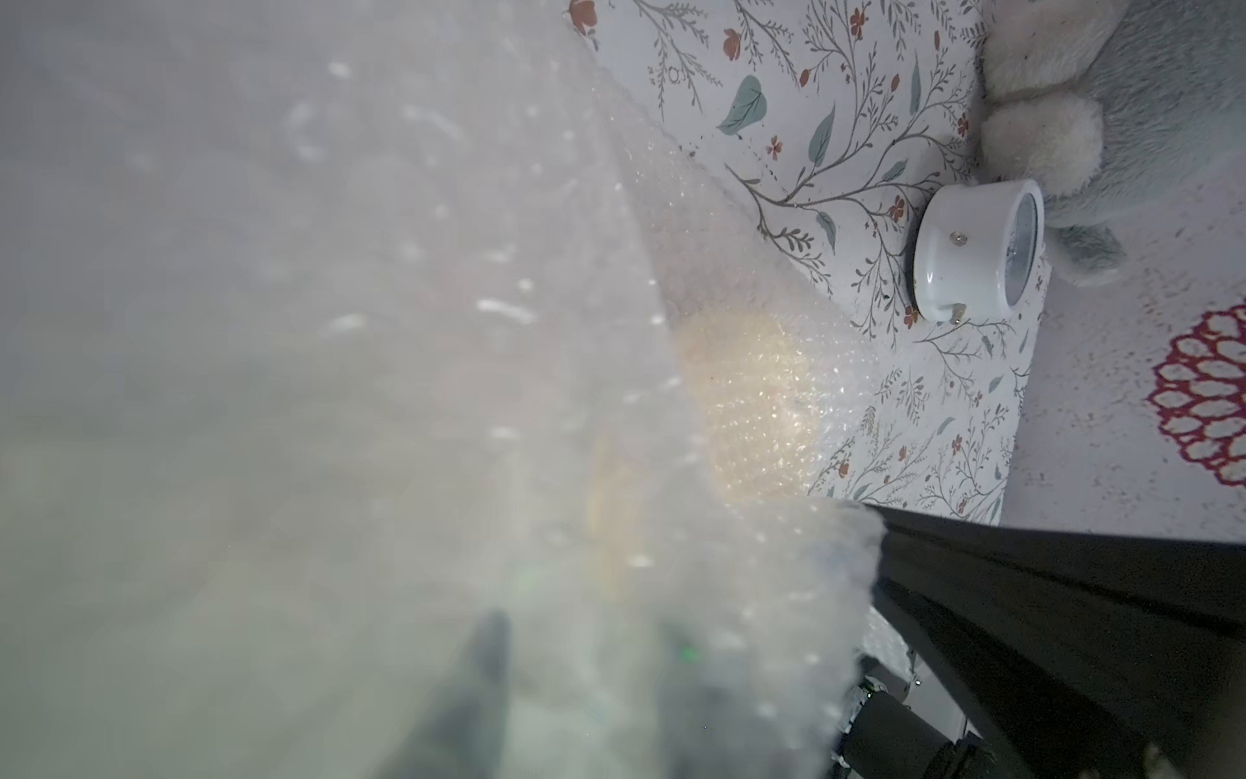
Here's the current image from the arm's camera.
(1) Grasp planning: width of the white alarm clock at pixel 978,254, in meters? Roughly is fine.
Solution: around 0.09 meters
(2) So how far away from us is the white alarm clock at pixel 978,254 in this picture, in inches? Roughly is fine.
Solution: around 11 inches
